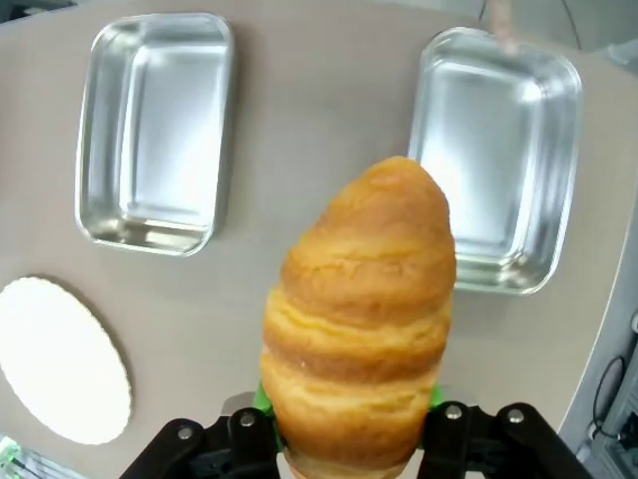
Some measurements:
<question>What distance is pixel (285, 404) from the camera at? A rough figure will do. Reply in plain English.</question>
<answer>Roughly 4 inches.</answer>
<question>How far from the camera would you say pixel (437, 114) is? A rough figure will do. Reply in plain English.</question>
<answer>Its depth is about 12 inches.</answer>
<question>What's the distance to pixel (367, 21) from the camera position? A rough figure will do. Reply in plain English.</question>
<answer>Looks like 12 inches.</answer>
